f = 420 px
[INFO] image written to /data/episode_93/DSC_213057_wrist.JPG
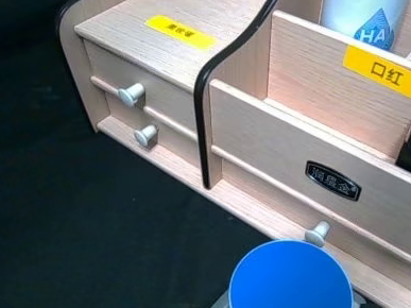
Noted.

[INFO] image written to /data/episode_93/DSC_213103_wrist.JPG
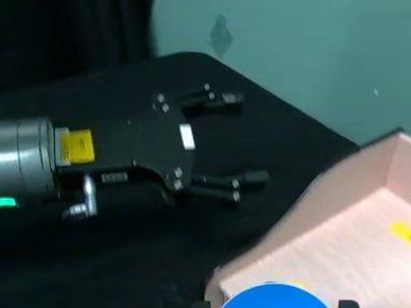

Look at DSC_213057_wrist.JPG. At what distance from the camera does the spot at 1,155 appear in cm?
32.1 cm
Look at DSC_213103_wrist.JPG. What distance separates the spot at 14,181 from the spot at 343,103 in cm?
41.5 cm
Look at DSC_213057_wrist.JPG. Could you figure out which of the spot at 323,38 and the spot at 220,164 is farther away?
the spot at 220,164
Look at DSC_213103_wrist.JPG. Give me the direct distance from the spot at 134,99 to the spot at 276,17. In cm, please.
24.6 cm
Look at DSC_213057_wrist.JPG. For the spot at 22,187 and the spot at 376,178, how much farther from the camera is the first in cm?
12.0 cm
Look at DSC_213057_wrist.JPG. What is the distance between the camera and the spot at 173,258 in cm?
25.0 cm
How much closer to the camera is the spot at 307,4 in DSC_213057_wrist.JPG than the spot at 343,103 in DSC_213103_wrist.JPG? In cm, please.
28.9 cm
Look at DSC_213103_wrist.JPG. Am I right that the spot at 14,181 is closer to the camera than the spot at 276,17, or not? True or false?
true
